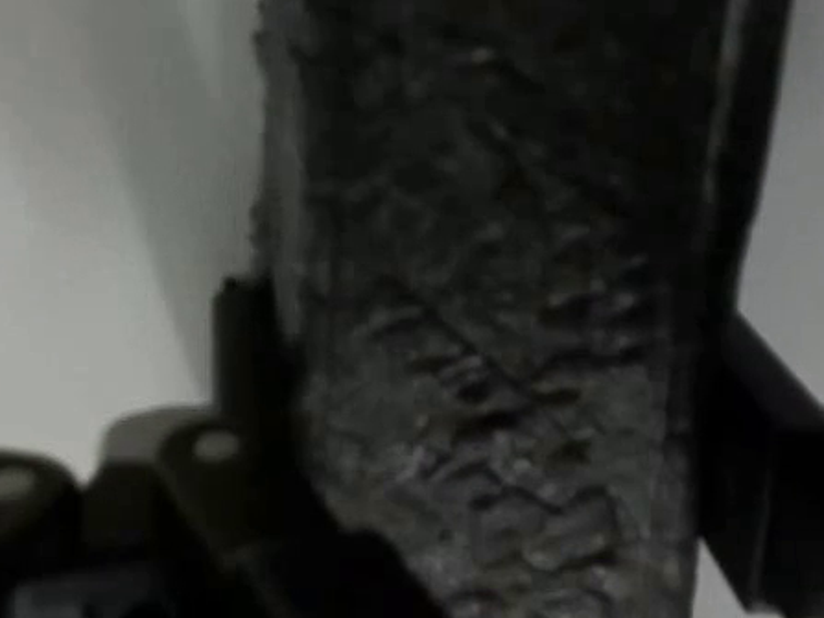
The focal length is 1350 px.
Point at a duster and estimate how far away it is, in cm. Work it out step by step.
Position in the image: (522, 148)
Edges: (256, 207), (738, 274)
Apparent size = sqrt((738 - 256)^2 + (274 - 207)^2) = 487 px
True size ≈ 5.0 cm
Distance = focal length * true size / apparent size = 1350 * 5.0 / 487 = 13.9 cm
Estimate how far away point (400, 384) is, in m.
0.141
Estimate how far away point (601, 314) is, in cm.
13.9
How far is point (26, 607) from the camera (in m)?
0.110
